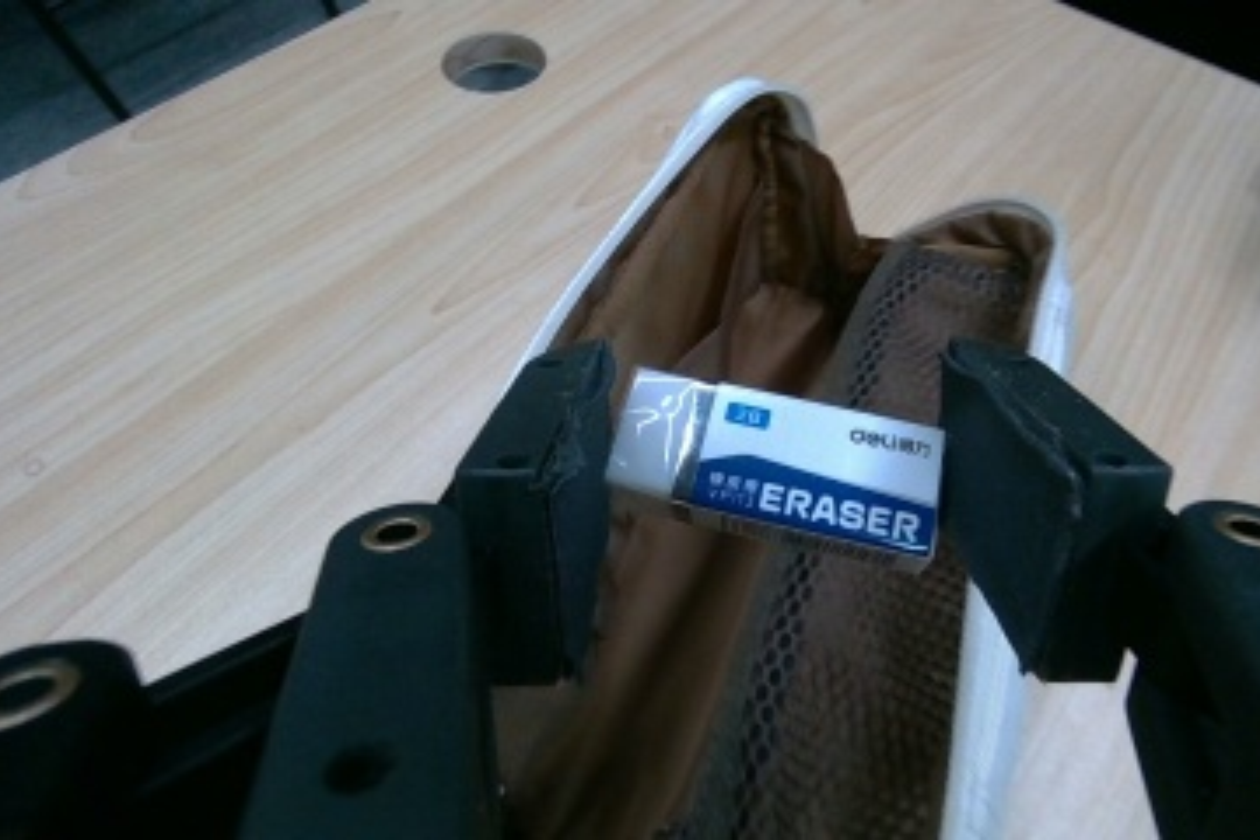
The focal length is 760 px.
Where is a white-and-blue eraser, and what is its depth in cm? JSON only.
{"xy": [778, 474], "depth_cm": 9.6}
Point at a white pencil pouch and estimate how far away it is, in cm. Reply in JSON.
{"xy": [806, 316], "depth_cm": 28.5}
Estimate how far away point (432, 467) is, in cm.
25.0
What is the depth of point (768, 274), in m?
0.284
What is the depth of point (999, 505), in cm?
8.8
